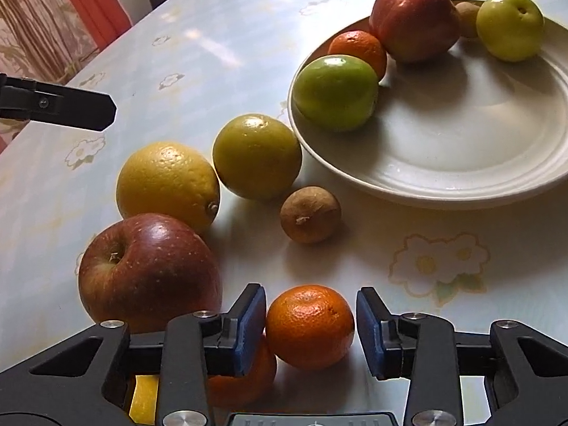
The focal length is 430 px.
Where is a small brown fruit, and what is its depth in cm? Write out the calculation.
Pixel: (309, 214)
Edges: (281, 224), (339, 205)
Span in pixels = sqrt((339 - 281)^2 + (224 - 205)^2) = 61 px
Real span ≈ 2.9 cm
Distance from the camera = focal length * real span / span in pixels = 430 * 2.9 / 61 = 20.4 cm
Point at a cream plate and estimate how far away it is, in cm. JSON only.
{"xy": [464, 130], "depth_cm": 23.0}
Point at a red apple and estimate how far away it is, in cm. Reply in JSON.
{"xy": [145, 271], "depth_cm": 15.6}
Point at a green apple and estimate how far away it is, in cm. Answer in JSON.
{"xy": [508, 22], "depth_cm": 23.1}
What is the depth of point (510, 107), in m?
0.230
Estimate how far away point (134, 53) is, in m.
0.453
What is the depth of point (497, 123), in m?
0.225
